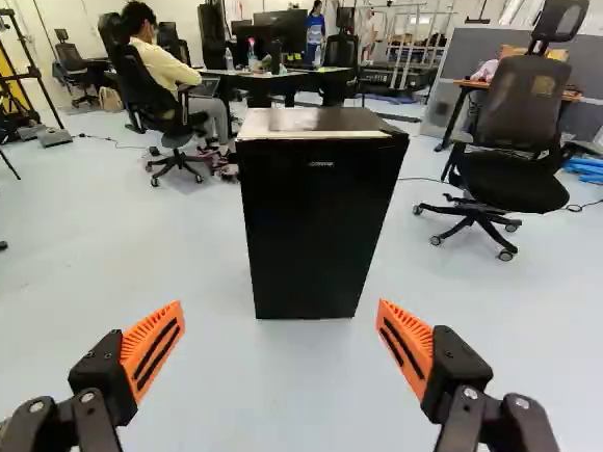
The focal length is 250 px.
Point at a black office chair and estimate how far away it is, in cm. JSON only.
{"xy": [515, 149], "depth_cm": 140.5}
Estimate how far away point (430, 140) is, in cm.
324.4
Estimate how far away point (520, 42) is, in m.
2.346
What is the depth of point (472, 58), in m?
2.667
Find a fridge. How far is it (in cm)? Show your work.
Pixel: (317, 227)
Endpoints: (243, 210), (387, 210)
Size in pixels = 387 − 243 = 144 px
Actual size ≈ 45.9 cm
Distance from the camera = focal length × actual size ÷ size in pixels = 250 × 45.9 ÷ 144 = 79.7 cm
